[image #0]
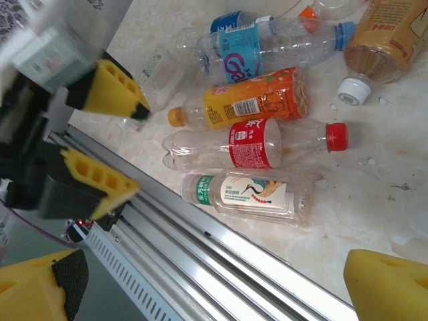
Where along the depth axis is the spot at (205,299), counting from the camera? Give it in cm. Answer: 34.1
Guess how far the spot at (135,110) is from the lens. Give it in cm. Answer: 25.4
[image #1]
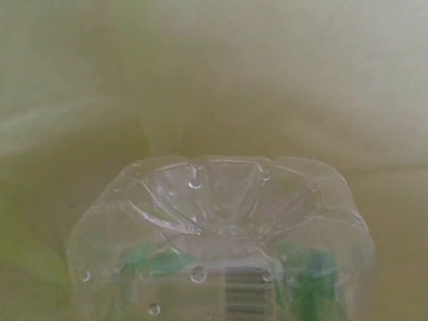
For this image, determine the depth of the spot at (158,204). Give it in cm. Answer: 8.9
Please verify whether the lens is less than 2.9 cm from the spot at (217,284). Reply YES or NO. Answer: NO
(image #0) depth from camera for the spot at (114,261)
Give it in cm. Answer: 44.8
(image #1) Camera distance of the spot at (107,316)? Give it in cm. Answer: 7.1
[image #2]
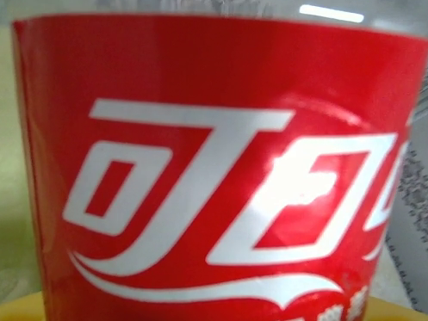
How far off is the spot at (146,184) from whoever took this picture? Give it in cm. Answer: 4.9
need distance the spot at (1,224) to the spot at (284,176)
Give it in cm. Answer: 32.0
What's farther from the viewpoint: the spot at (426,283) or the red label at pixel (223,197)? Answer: spot at (426,283)
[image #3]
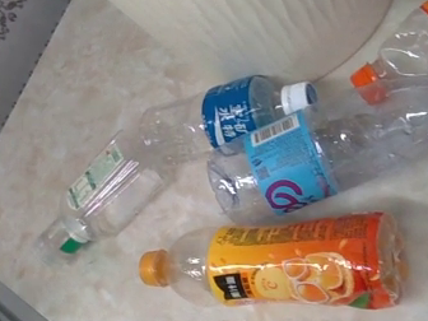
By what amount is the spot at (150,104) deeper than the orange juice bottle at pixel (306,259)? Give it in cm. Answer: 24.2
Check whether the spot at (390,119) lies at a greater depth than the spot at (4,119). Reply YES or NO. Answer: NO
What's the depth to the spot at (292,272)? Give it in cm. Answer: 33.7
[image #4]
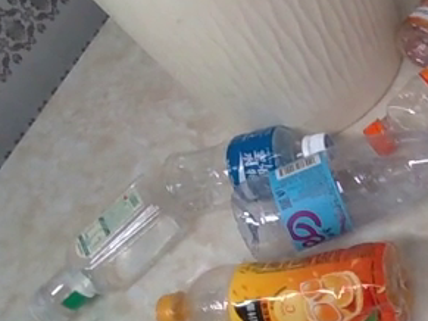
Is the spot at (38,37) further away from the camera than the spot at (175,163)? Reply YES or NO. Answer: YES
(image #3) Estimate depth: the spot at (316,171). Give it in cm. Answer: 36.0
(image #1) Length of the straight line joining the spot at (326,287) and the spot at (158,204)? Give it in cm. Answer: 3.7
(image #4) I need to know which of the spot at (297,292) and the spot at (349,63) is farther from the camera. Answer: spot at (349,63)
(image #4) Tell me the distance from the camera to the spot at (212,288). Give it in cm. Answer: 45.5
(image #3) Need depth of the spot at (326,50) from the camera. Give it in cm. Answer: 43.5
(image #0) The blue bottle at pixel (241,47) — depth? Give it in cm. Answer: 32.3
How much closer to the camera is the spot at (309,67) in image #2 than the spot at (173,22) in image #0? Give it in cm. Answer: 51.5
